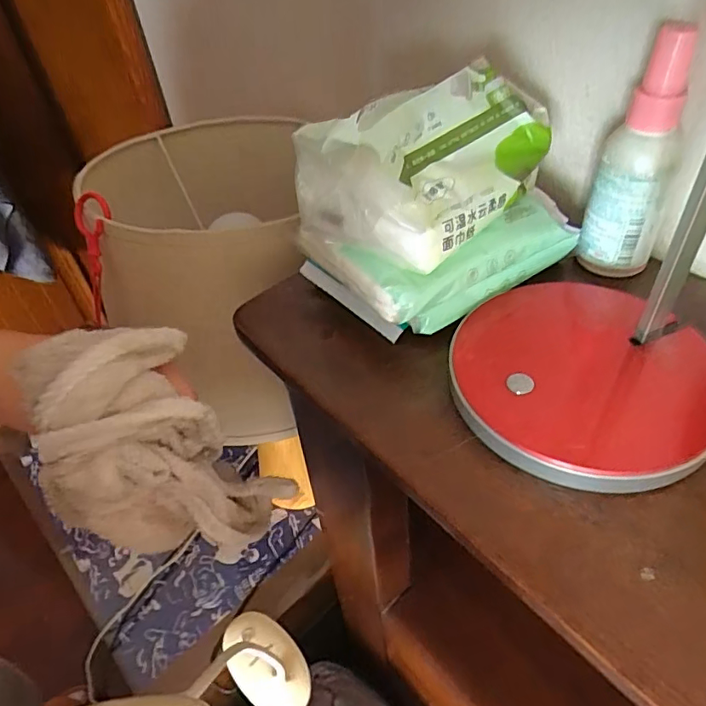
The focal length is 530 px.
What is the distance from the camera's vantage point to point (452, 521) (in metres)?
0.23

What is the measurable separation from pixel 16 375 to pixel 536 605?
0.25m

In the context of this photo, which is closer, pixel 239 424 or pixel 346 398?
pixel 346 398

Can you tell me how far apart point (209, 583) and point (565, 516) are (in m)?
0.58

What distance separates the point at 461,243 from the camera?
0.919ft

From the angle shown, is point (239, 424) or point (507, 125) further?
point (239, 424)

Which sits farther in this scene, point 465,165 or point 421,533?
point 421,533

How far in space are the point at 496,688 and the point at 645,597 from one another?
1.294 feet

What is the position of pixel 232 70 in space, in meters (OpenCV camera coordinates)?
(-0.249, -0.583, 1.074)

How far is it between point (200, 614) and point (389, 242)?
0.59 meters

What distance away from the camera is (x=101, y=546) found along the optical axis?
736mm

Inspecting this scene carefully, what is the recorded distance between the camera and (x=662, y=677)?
0.604ft

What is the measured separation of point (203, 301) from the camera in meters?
0.42

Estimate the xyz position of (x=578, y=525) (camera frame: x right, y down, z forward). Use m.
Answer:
(0.096, 0.073, 0.224)

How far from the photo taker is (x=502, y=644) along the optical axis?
52.3cm

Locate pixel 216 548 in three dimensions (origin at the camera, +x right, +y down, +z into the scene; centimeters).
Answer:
(-18.4, 26.4, 71.9)

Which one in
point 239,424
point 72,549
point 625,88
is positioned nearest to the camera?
point 625,88

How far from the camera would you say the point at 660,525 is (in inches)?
8.68

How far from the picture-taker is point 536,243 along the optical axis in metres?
0.31

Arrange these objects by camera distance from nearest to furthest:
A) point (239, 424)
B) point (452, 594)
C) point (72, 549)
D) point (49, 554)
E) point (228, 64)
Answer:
point (239, 424) → point (452, 594) → point (72, 549) → point (228, 64) → point (49, 554)

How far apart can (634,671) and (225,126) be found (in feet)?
1.80

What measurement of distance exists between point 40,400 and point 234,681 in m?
0.50

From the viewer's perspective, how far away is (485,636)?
53.0 centimetres
